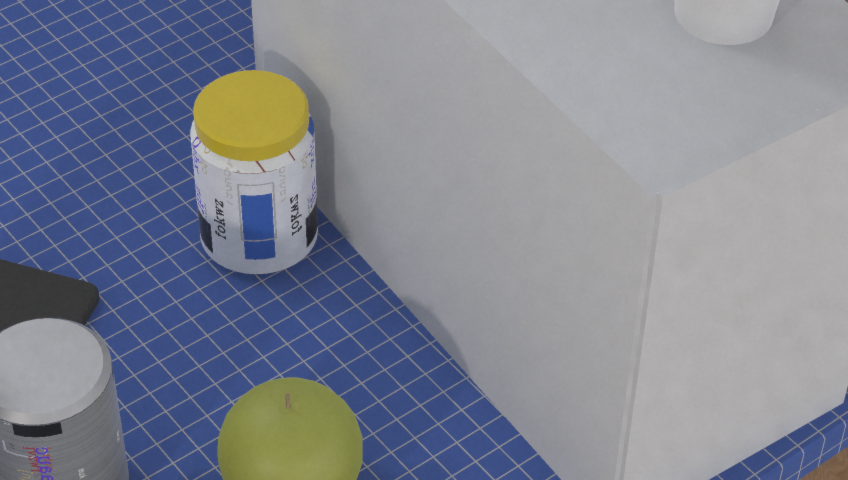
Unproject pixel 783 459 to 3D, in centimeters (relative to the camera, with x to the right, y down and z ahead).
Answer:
(20.8, 12.7, 115.5)

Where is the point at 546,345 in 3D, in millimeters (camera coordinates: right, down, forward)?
(67, 57, 1089)

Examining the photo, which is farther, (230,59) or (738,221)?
(230,59)

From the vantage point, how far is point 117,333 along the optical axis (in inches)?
47.86

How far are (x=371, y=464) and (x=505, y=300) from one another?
5.03 inches

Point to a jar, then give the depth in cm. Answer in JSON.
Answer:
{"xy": [255, 172], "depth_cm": 118.1}

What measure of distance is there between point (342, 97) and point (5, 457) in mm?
295

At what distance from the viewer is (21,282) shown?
123.3cm

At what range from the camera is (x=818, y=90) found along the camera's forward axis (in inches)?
38.70

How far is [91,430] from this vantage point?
1.05 m

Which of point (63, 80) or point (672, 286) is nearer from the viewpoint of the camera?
point (672, 286)

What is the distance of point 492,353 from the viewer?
1153 millimetres

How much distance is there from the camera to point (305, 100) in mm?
1197

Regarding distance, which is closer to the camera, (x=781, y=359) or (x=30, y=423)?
(x=30, y=423)

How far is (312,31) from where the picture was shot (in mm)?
1187

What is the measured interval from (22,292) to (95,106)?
181mm

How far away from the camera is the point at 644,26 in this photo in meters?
1.01

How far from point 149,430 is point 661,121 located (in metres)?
0.38
